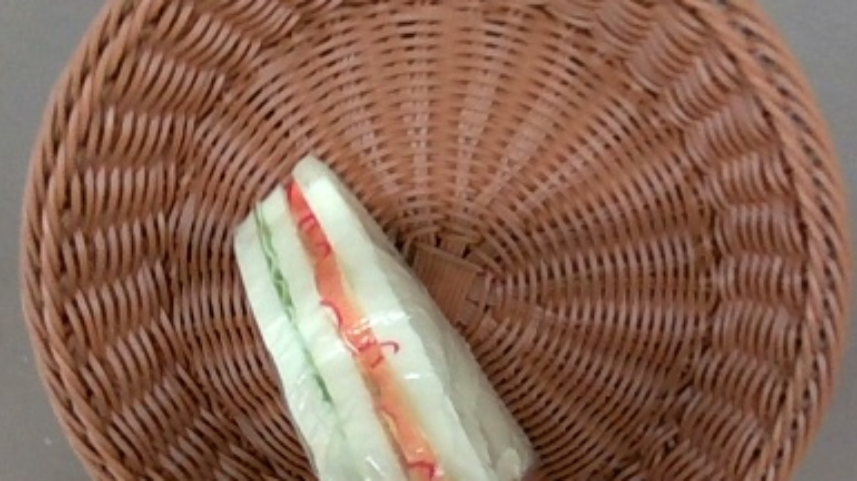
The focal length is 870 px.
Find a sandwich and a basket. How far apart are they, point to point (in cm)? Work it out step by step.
Sandwich: at (366, 368), depth ≈ 27.2 cm
Basket: at (702, 223), depth ≈ 33.7 cm
Difference across the image ≈ 13.4 cm
Depth difference = 33.7 - 27.2 = 6.5 cm
Distance = √(difference across the image² + depth difference²) = √(13.4² + 6.5²) = 14.9 cm
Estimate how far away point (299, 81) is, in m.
0.324
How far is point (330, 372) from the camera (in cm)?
27.7
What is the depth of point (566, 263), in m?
0.338
